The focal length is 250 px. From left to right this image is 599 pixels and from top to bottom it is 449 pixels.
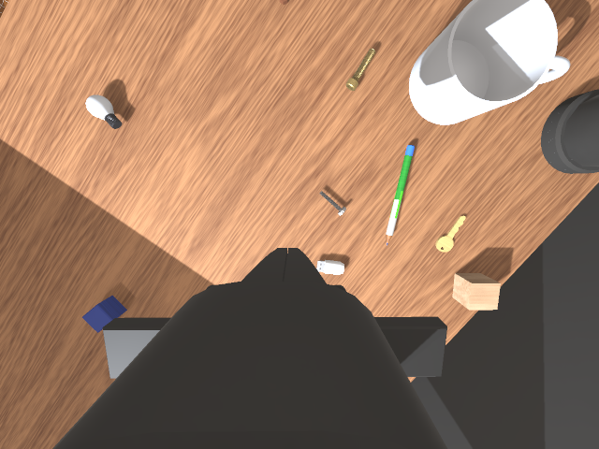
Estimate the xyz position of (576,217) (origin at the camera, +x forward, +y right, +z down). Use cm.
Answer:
(62.6, 69.2, -1.8)

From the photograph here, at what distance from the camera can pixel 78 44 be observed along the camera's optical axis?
282mm

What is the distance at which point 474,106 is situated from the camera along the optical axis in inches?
8.93

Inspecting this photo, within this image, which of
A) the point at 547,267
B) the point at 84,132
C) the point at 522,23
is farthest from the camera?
the point at 547,267

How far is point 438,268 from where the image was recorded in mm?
324

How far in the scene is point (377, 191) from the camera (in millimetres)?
307

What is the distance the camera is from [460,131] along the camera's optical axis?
295mm

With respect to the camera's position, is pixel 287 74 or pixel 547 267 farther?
pixel 547 267

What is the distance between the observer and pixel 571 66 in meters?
0.283

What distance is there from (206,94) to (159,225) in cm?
17.0

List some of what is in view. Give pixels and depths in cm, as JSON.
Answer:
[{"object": "bulb", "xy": [103, 109], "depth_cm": 27.5}, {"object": "plug", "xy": [330, 267], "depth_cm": 31.3}, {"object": "block", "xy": [475, 291], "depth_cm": 29.3}, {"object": "bolt", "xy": [333, 203], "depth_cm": 30.3}, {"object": "key", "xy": [447, 238], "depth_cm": 31.4}, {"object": "mug", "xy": [486, 60], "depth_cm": 27.8}]

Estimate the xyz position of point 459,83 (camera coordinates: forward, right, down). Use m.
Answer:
(0.215, 0.137, -0.121)

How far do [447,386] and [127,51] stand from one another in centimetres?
90.2

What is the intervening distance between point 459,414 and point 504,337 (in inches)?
8.22

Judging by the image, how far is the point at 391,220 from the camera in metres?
0.306

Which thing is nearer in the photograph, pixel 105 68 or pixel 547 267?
pixel 105 68

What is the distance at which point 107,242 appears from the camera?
0.320m

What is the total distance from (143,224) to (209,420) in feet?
1.134
